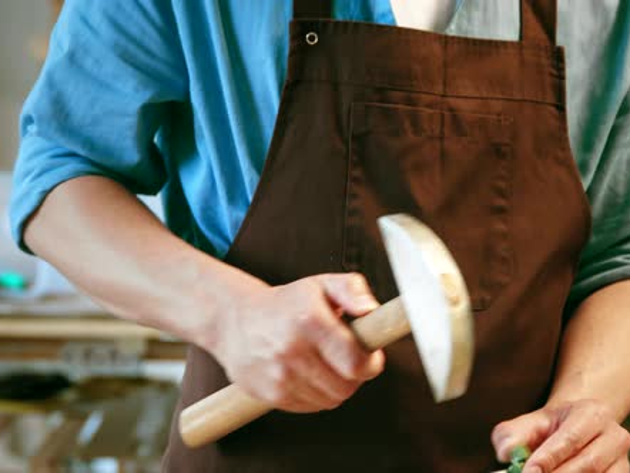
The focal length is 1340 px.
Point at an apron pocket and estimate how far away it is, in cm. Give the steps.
Pixel: (431, 190)
Edge pixels: (354, 103), (509, 279)
Size in pixels = √((509 − 354)² + (279 − 103)²) = 235 px
Physical size ≈ 22.6 cm
Distance from the camera = focal length × physical size ÷ size in pixels = 1340 × 22.6 ÷ 235 = 128.9 cm
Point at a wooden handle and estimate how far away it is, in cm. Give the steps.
Pixel: (250, 409)
Edge pixels: (181, 438), (404, 312)
Size in pixels = √((404 − 181)² + (438 − 312)²) = 256 px
Physical size ≈ 22.0 cm
Distance from the camera = focal length × physical size ÷ size in pixels = 1340 × 22.0 ÷ 256 = 115.2 cm
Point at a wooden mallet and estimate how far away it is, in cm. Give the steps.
Pixel: (379, 328)
Edge pixels: (186, 442), (462, 282)
Size in pixels = √((462 − 186)² + (442 − 282)²) = 319 px
Physical size ≈ 23.6 cm
Distance from the camera = focal length × physical size ÷ size in pixels = 1340 × 23.6 ÷ 319 = 99.1 cm
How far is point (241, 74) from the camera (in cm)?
126.0
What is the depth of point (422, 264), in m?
0.974
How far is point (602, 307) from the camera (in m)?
1.363
